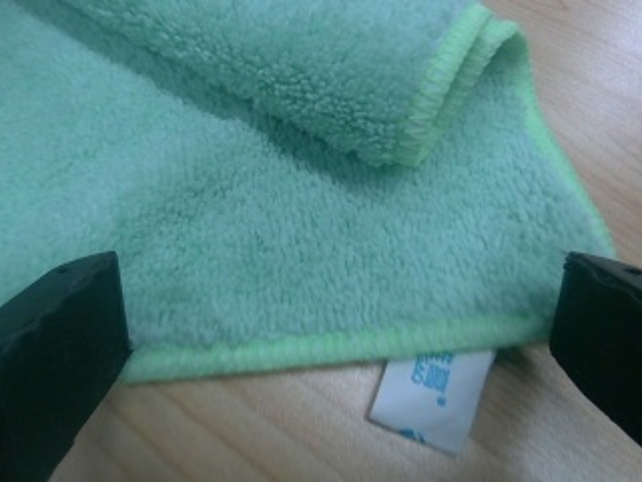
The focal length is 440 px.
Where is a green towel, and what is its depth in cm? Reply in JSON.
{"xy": [187, 133], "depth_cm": 10.9}
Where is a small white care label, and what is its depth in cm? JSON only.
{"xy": [430, 388], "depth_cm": 9.8}
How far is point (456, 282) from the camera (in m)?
0.094
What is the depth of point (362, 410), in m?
0.096
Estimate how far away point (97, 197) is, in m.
0.101
